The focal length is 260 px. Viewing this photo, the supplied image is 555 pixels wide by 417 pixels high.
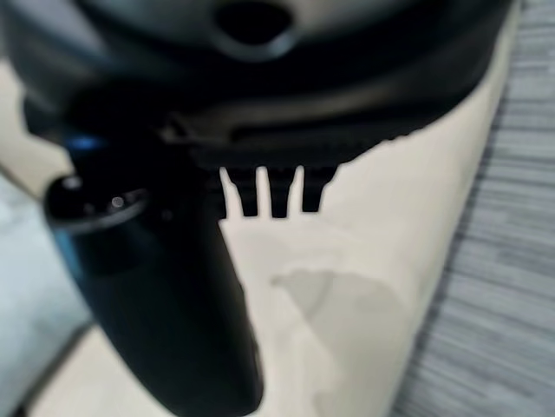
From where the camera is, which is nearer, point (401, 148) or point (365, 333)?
point (365, 333)

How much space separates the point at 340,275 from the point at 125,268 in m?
0.26

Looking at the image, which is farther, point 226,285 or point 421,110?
point 226,285

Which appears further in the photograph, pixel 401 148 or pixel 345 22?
pixel 401 148

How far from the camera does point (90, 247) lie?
2.36 inches

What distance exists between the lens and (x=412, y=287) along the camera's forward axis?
1.012 ft

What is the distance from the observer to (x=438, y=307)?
59.5 cm

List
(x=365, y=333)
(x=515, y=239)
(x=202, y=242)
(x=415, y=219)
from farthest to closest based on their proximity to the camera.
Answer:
(x=515, y=239), (x=415, y=219), (x=365, y=333), (x=202, y=242)

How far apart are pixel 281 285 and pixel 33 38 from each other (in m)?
0.29

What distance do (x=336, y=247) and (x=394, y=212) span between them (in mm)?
83

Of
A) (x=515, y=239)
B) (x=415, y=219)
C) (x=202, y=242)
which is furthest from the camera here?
(x=515, y=239)

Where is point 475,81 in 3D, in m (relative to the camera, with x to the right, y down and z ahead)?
(0.047, -0.032, 0.061)

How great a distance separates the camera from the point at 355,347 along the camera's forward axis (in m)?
0.26

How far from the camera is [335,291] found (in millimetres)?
285

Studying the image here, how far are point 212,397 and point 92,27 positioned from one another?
10.3 cm

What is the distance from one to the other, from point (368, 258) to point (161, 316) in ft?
0.87

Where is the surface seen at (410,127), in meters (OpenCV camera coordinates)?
(0.033, -0.022, 0.065)

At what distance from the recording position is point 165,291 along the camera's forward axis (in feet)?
0.22

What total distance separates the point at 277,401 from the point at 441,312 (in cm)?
50.6

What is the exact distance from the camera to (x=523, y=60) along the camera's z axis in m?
0.87

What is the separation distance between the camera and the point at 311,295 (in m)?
0.29

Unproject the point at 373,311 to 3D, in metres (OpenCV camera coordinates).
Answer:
(0.103, 0.100, 0.278)

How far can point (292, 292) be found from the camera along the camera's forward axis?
0.30 m
